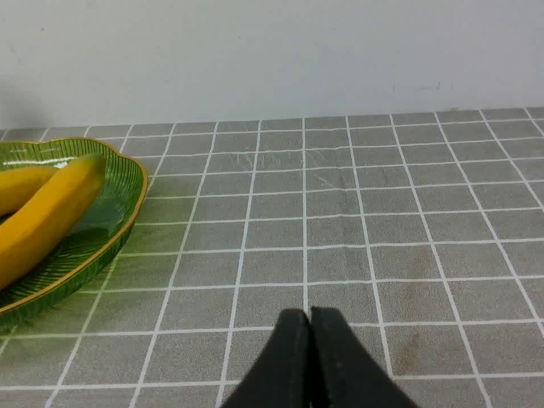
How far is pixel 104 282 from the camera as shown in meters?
0.375

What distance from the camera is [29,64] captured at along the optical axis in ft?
1.828

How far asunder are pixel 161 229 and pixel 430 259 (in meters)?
0.213

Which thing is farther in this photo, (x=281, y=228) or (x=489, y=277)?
(x=281, y=228)

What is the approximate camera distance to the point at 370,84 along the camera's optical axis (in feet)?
1.824

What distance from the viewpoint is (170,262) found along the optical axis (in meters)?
0.387

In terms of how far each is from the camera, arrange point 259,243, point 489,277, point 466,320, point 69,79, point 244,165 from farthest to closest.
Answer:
point 69,79, point 244,165, point 259,243, point 489,277, point 466,320

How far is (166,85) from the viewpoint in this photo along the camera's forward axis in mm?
565

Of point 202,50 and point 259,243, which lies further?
point 202,50

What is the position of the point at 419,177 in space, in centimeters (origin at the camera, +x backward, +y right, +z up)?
(-46.5, 13.4, 2.4)

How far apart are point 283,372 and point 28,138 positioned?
57.3 centimetres

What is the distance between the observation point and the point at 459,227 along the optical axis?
402mm

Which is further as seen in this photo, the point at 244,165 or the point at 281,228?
the point at 244,165

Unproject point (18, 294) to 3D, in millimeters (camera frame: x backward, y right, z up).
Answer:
(-367, -177, -64)

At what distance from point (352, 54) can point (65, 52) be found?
0.297 m

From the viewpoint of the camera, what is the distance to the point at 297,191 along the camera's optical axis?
45.8 centimetres

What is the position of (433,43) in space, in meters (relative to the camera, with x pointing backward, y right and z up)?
(-0.526, 0.166, 0.164)

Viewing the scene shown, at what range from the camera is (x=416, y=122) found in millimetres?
557

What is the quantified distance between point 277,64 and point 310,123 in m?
0.072

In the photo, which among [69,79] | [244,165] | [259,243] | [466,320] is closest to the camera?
[466,320]

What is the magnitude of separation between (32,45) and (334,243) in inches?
15.06

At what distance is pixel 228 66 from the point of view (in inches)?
21.59

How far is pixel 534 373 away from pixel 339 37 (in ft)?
1.200
